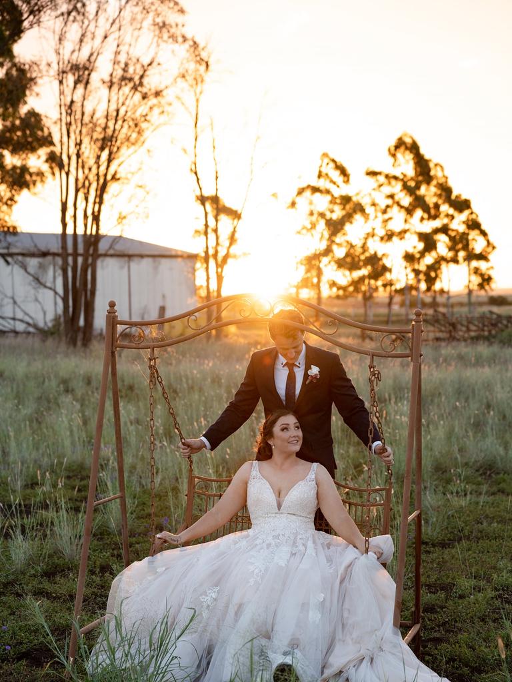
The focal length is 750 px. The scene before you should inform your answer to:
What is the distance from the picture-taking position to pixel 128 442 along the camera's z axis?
30.0 ft

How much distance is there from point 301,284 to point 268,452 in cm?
2770

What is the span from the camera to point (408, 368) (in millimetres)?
13734

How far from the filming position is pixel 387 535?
4.27 m

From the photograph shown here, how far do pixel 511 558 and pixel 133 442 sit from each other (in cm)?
456

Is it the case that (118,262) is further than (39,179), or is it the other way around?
(118,262)

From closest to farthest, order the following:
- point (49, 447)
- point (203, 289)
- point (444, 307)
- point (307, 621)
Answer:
point (307, 621) < point (49, 447) < point (203, 289) < point (444, 307)

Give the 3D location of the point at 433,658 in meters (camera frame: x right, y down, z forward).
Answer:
(1.05, 1.89, 4.45)

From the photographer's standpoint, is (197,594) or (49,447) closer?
(197,594)

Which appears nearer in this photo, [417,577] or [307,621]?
[307,621]

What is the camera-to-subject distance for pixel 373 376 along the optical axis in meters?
3.84

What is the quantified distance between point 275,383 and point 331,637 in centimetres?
158

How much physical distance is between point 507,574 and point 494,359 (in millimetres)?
11804

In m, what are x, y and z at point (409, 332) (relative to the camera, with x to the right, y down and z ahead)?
(0.82, -0.04, 4.00)

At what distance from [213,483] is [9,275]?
20454 mm

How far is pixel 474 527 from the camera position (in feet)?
22.0

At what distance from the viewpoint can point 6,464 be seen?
8570mm

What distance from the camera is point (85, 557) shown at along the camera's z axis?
4.18m

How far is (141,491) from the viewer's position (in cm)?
788

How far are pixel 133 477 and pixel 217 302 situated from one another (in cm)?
422

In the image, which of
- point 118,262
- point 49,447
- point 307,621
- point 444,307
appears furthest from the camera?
point 444,307

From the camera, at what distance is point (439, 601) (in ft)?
17.2

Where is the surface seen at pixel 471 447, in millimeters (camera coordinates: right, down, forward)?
(2524, 1252, 8742)
